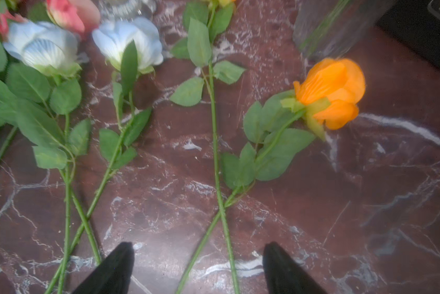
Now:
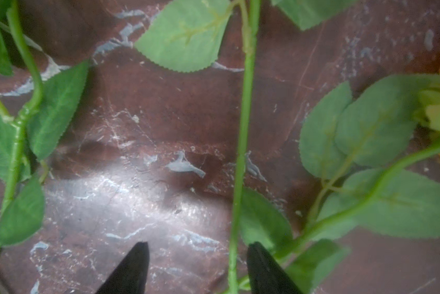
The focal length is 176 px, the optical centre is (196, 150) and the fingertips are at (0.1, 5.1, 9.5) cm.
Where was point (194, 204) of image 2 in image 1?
[197, 166]
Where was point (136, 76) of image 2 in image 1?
[169, 110]
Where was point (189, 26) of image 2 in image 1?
[189, 90]
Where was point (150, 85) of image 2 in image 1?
[175, 112]
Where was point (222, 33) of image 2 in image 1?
[201, 90]
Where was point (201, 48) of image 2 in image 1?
[194, 96]
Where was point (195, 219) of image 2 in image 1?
[199, 174]
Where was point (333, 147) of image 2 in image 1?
[259, 128]
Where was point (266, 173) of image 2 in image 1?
[231, 145]
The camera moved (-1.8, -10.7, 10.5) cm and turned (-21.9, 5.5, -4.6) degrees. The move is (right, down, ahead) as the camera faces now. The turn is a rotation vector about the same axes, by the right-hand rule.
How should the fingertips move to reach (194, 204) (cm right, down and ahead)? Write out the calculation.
In image 1: (197, 166)
Lens distortion: small
Without the rotation = (197, 166) rotated by (21.9, -5.5, 4.6) degrees = (181, 96)
Disparity in y = 96 − 204 = -108 px
Pixels from centre = 96 − 150 = -54 px
Depth = (focal length × move down − pixels from centre × move ahead) ÷ disparity = (176 × (-10.7) − (-54) × 10.5) ÷ (-108) = (-1883.2 − (-567)) ÷ (-108) = -1316.2 ÷ (-108) = 12.2 cm
Right of the camera ≈ -0.2 cm
Down from the camera ≈ 3.5 cm
From the fingertips = (right, down, depth) − fingertips = (-0.2, 3.5, 12.2) − (0.1, 5.1, 9.5) = (-0.3, -1.6, 2.7) cm
Between the fingers? no
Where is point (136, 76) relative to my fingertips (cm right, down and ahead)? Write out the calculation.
In image 1: (169, 110)
Lens distortion: small
Without the rotation = (169, 110) rotated by (21.9, -5.5, 4.6) degrees = (151, 23)
Disparity in y = 23 − 76 = -53 px
Pixels from centre = 23 − 150 = -127 px
Depth = (focal length × move down − pixels from centre × move ahead) ÷ disparity = (176 × (-10.7) − (-127) × 10.5) ÷ (-53) = (-1883.2 − (-1333.5)) ÷ (-53) = -549.7 ÷ (-53) = 10.4 cm
Right of the camera ≈ -3.6 cm
Down from the camera ≈ -4.1 cm
From the fingertips = (right, down, depth) − fingertips = (-3.6, -4.1, 10.4) − (0.1, 5.1, 9.5) = (-3.7, -9.2, 0.9) cm
Between the fingers? no
